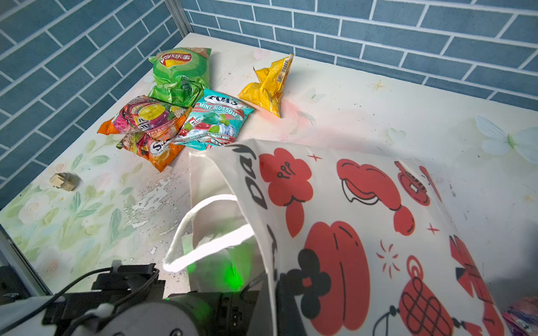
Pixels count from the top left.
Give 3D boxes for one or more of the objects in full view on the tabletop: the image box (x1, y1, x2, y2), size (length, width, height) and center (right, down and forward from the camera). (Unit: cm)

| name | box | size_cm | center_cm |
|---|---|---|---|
| teal candy bag | [173, 89, 254, 150] | [14.1, 11.9, 5.0] | [-11.8, -8.5, 42.6] |

